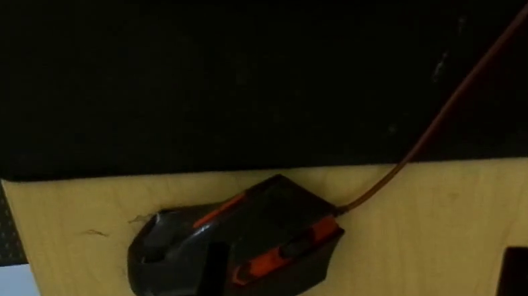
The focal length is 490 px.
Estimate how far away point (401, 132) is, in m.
0.251
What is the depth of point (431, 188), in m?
0.268
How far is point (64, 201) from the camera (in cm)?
26.1
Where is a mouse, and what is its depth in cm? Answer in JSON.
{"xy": [274, 223], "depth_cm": 24.6}
